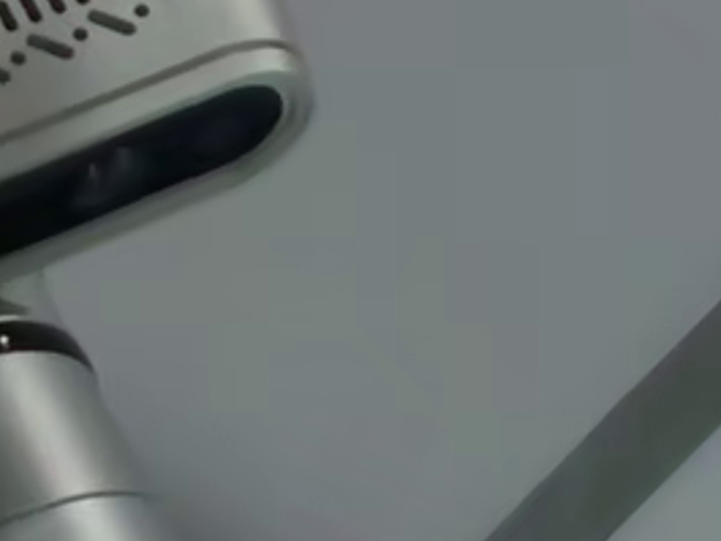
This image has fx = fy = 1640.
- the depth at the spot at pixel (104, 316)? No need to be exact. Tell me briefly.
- The depth of the spot at pixel (104, 316) is 79 cm.
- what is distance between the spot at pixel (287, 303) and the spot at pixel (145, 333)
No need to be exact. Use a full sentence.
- The spot at pixel (287, 303) and the spot at pixel (145, 333) are 7 cm apart.
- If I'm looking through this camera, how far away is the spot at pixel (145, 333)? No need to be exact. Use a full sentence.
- Along the camera's viewing axis, the spot at pixel (145, 333) is 80 cm out.
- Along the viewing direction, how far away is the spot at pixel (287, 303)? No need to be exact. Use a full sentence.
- The distance between the lens and the spot at pixel (287, 303) is 81 cm.
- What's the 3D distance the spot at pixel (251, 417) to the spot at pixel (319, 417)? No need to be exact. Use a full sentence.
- The vector from the spot at pixel (251, 417) to the spot at pixel (319, 417) has a length of 4 cm.
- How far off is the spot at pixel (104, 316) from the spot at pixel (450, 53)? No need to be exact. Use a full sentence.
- The spot at pixel (450, 53) and the spot at pixel (104, 316) are 21 cm apart.
